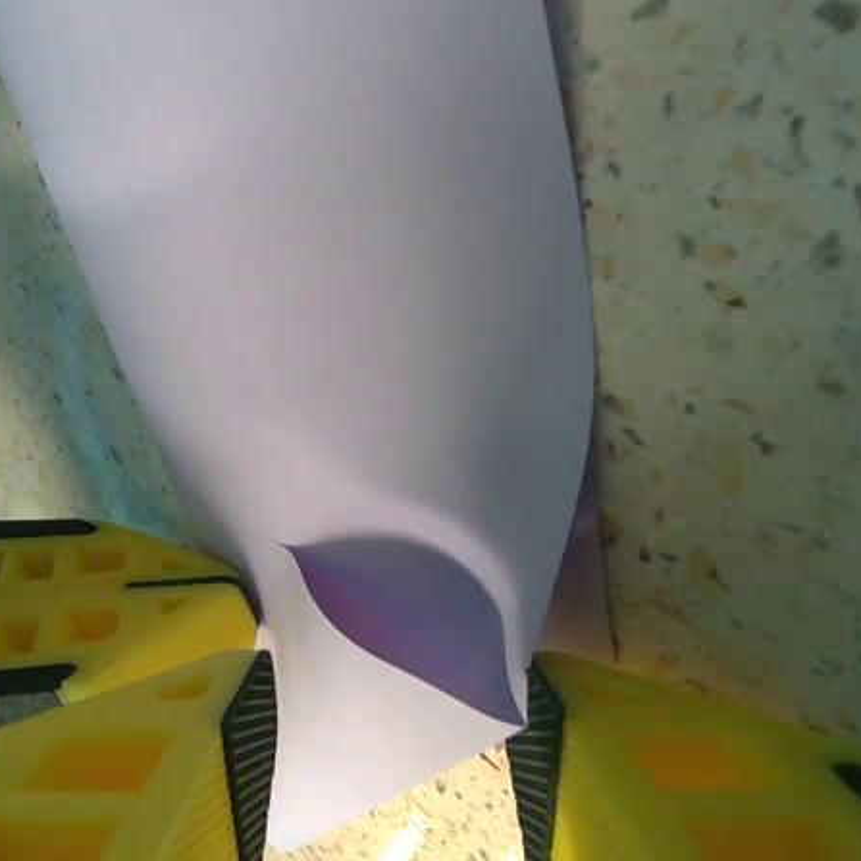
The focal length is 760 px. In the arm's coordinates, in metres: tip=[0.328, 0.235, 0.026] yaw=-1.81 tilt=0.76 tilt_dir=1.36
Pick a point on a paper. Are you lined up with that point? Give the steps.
Paper: pixel (297, 137)
Going straight down, the gripper lands at: (477, 614)
Offset right in the image ≈ -0.029 m
Offset up in the image ≈ 0.061 m
Image right, in the arm's axes = (cos(yaw), sin(yaw)) = (cos(-1.81), sin(-1.81)) = (-0.237, -0.972)
Image up, in the arm's axes = (-sin(yaw), cos(yaw)) = (0.972, -0.237)
Move = offset right × image right + offset up × image up = -0.029 × (-0.237, -0.972) + 0.061 × (0.972, -0.237) = (0.066, 0.014) m
Target = tip + move = (0.328, 0.235) + (0.066, 0.014) = (0.394, 0.249) m
Distance to move = √(0.066² + 0.014²) = 0.067 m
Lined up (within 0.02 m)? 0.067 ≥ 0.02, so no
